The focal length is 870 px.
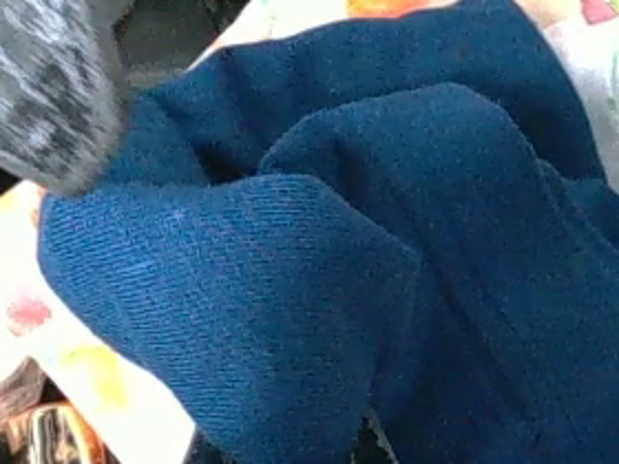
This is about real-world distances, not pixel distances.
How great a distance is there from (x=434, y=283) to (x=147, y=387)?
115mm

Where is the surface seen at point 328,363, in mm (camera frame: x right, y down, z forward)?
(3, 17, 109)

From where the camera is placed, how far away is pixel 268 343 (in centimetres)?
10.5

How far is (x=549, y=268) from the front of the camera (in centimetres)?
14.6

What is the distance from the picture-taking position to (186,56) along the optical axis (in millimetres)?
275

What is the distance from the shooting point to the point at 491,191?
148 mm

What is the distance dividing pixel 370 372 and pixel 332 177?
0.04 meters

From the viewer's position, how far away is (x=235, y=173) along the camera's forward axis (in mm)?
171

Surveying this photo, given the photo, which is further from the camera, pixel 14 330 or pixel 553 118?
pixel 14 330

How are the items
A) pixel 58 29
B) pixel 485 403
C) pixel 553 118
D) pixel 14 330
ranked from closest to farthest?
1. pixel 58 29
2. pixel 485 403
3. pixel 553 118
4. pixel 14 330

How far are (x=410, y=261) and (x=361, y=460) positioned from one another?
30 mm

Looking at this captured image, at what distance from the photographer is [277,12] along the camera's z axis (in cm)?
25.6

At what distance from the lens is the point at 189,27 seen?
26.5 cm

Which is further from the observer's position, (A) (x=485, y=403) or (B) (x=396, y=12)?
(B) (x=396, y=12)

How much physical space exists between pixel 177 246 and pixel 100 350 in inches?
5.35

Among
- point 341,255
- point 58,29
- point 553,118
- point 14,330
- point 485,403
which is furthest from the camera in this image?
point 14,330

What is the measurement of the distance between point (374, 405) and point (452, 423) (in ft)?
0.05

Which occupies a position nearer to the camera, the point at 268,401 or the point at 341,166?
the point at 268,401

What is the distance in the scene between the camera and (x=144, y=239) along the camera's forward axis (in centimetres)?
11.0

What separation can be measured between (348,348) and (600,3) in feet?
0.49

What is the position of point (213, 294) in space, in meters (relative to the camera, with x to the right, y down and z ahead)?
(-0.012, 0.008, 0.105)

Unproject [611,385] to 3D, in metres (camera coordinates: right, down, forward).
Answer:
(0.050, 0.025, 0.142)

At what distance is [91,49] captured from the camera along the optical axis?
0.304 feet
